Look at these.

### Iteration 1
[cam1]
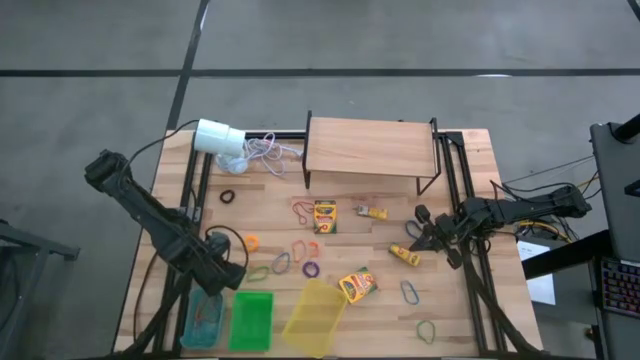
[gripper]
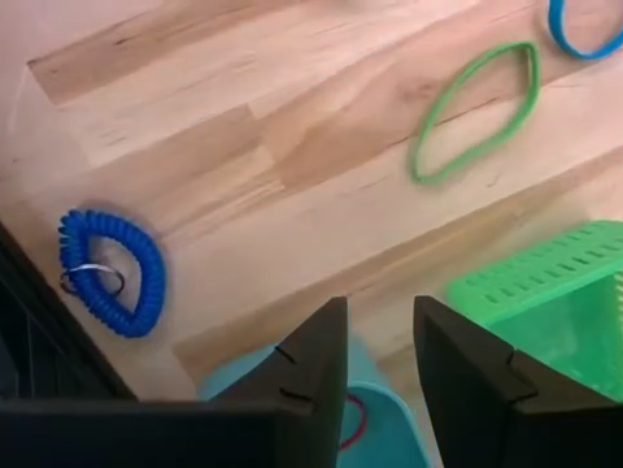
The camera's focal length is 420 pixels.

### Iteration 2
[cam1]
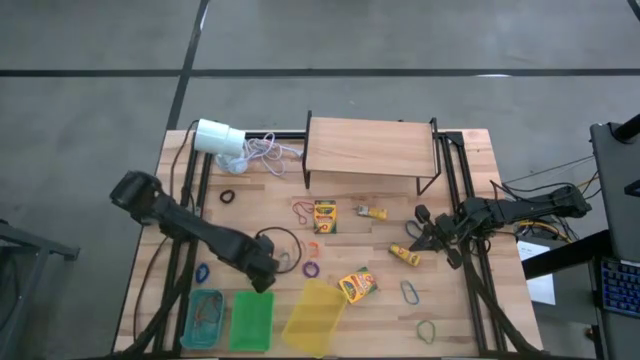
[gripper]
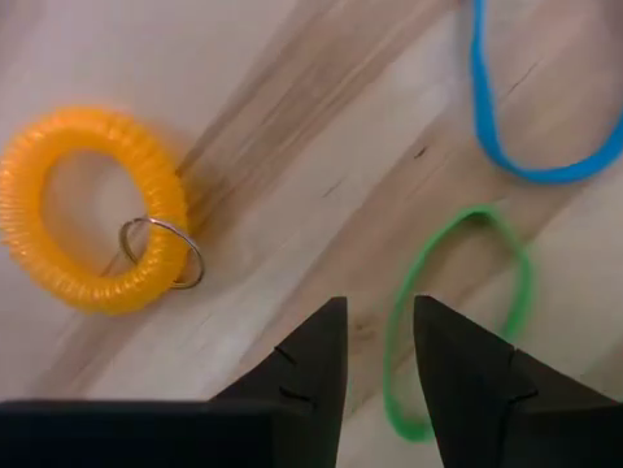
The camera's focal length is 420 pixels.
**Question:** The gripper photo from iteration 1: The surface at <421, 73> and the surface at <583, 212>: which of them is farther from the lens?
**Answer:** the surface at <583, 212>

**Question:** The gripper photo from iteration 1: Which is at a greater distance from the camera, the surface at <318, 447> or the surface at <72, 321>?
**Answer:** the surface at <72, 321>

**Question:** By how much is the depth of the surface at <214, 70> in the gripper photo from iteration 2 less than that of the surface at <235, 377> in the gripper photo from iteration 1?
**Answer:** 8.6 centimetres

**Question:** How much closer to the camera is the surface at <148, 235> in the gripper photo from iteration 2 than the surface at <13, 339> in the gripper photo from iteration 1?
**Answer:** 5.3 centimetres

